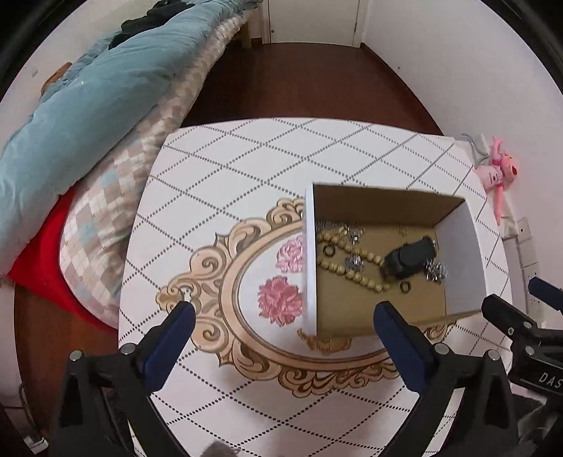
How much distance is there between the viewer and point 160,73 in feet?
0.947

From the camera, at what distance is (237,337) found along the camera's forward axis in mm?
189

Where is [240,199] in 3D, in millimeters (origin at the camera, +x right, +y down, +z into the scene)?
(-48, -35, 251)

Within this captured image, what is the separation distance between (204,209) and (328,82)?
1.322 meters

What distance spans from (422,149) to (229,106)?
41.14 inches

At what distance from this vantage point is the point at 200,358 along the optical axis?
179 millimetres

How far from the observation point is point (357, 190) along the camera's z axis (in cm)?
17.7

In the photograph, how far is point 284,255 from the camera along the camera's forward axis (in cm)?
22.3

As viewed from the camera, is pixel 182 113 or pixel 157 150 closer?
pixel 157 150

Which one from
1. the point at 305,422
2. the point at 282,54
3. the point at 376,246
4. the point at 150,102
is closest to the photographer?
the point at 305,422

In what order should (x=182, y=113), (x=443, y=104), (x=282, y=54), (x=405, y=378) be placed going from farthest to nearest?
(x=282, y=54) > (x=443, y=104) > (x=182, y=113) > (x=405, y=378)

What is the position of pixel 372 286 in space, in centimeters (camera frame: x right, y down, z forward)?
(9.1, 5.7, 19.9)

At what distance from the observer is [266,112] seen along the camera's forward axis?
0.986 meters

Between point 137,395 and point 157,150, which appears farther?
point 157,150

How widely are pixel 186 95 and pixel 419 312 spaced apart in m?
0.591

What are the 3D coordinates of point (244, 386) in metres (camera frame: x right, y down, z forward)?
(-0.037, 0.153, 0.168)

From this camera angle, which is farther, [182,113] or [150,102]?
[182,113]

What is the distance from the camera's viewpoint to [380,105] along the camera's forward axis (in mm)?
1039

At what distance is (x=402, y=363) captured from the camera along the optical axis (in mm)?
70

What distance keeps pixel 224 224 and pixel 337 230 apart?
125 mm

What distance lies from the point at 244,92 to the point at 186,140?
1.023 meters

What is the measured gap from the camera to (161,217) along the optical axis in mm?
244

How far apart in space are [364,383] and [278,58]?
187.6cm
